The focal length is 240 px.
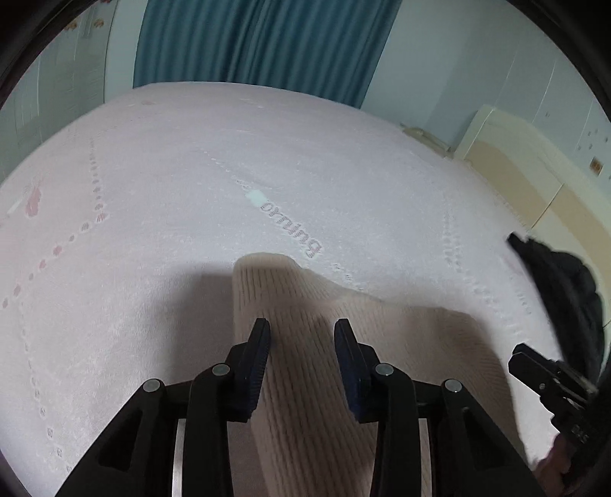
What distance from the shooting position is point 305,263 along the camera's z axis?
23.1 cm

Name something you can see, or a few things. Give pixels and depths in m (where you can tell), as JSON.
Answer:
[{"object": "dark garment", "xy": [565, 298]}, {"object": "cream headboard", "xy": [516, 164]}, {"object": "teal curtain", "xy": [260, 46]}, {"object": "pale pink bed sheet", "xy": [172, 172], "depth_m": 0.277}, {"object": "small cream ribbed garment", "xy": [306, 325], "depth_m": 0.122}]

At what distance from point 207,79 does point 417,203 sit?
172.9 cm

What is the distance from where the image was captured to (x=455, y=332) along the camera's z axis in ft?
0.54

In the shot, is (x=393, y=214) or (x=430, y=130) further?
(x=430, y=130)

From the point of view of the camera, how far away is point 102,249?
6.76 inches

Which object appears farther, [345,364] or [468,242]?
[468,242]

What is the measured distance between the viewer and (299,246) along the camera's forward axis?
0.25m

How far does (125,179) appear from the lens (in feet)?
0.80

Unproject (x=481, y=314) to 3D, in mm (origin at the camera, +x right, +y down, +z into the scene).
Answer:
(257, 71, 260)

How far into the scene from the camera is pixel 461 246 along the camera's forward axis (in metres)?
0.36

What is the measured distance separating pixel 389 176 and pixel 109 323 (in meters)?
0.53

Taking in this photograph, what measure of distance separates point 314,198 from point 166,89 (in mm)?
962

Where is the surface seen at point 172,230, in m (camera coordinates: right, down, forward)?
(-0.131, -0.035, 0.213)

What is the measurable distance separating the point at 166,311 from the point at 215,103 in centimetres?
67.3

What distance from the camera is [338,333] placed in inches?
3.79

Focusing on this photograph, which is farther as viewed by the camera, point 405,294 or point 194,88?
point 194,88

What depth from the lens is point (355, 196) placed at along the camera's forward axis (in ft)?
1.16
